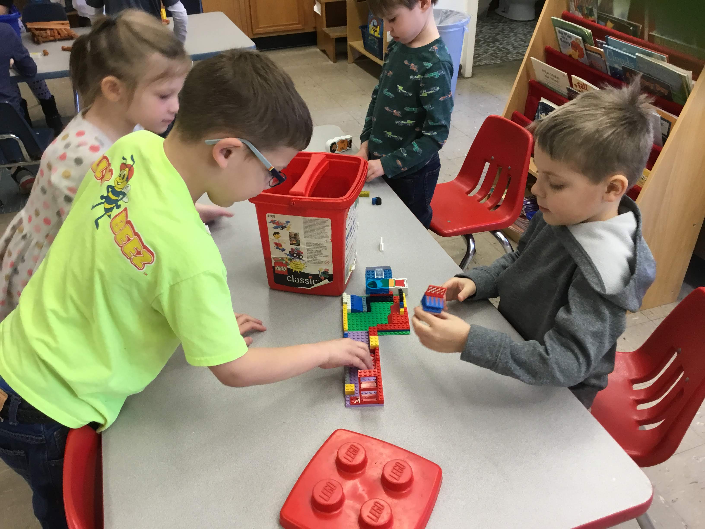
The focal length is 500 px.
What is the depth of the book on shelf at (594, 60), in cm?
210.0
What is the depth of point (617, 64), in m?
1.964
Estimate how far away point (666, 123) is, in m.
1.819
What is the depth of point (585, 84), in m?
2.068
